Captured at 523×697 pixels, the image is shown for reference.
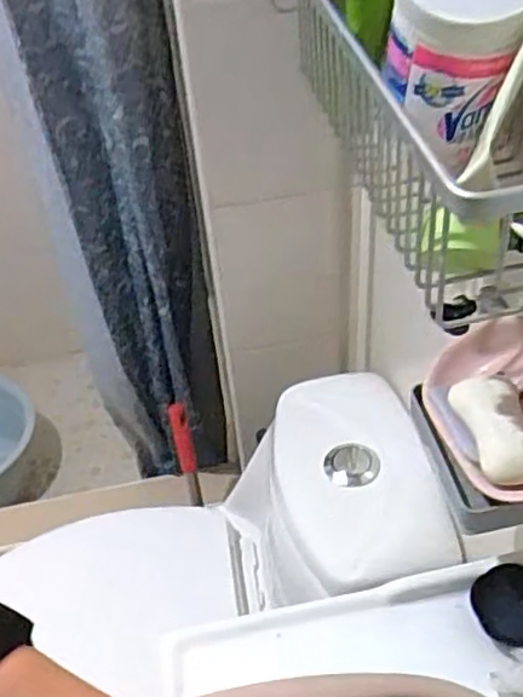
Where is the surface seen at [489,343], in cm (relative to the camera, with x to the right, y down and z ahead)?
(16.9, -0.4, 56.5)

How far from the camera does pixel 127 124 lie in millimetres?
1031

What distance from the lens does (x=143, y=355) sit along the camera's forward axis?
132.7 centimetres

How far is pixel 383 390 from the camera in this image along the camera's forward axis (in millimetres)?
1027

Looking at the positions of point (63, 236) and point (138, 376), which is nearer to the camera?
point (63, 236)

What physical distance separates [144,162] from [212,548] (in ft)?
1.901

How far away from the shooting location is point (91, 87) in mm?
1018

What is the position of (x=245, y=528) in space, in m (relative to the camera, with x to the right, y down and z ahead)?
(-0.026, 0.286, 1.199)

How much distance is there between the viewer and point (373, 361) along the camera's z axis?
1286 mm

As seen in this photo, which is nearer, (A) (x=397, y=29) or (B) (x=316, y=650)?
(A) (x=397, y=29)

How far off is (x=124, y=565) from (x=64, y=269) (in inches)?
18.80

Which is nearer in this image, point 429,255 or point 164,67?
point 429,255

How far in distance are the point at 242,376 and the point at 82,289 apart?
32.3cm

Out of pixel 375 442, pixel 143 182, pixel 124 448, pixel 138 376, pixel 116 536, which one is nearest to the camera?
pixel 375 442

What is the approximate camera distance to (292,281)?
4.017 feet

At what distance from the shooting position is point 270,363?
1361mm

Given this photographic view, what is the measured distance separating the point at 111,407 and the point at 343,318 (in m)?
0.534

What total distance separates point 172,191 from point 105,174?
0.302 ft

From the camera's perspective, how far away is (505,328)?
0.560 m

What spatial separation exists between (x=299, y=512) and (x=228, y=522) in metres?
0.294

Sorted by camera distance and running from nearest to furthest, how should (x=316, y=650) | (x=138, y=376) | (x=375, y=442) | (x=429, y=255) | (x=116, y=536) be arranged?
(x=429, y=255), (x=316, y=650), (x=375, y=442), (x=116, y=536), (x=138, y=376)

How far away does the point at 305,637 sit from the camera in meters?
0.580

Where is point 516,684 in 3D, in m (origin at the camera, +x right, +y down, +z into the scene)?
(0.183, 0.240, 0.519)
